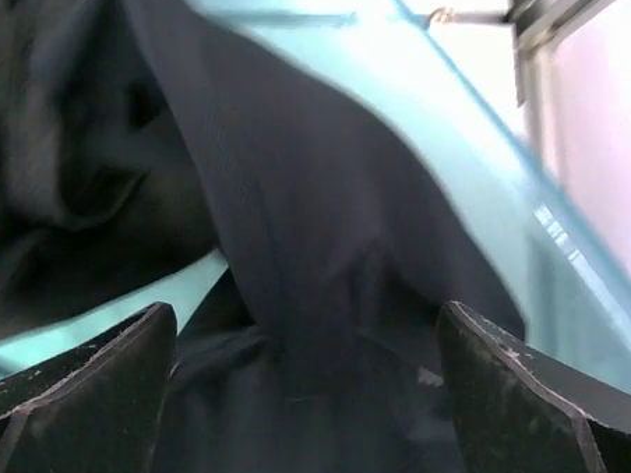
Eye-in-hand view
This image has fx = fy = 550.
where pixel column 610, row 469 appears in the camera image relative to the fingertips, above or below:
below
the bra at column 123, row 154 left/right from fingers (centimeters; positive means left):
6
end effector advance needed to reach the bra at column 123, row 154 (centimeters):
6
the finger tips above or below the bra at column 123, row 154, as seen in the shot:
below
